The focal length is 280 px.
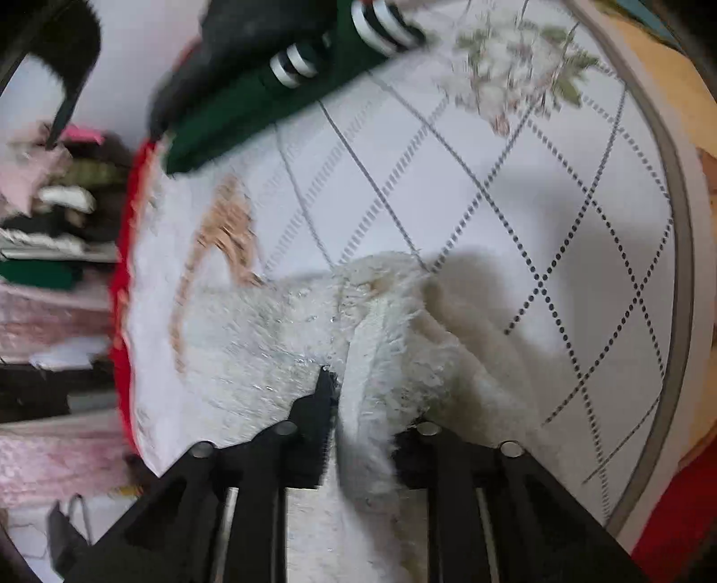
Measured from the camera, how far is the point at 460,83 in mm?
152

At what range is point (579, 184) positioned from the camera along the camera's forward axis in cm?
11.2

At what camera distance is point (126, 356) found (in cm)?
44.8

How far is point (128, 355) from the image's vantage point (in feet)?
1.469

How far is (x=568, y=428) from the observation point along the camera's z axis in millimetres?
114
